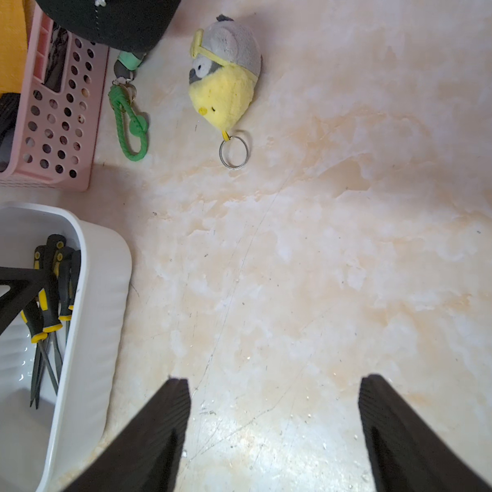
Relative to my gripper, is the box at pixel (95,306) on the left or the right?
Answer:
left
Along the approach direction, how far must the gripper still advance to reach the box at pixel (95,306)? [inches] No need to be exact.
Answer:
5 in
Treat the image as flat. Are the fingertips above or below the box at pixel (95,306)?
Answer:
below
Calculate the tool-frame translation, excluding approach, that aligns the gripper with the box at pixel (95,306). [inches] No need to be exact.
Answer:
left 6 in, then down 3 in
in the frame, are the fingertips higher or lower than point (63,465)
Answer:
higher
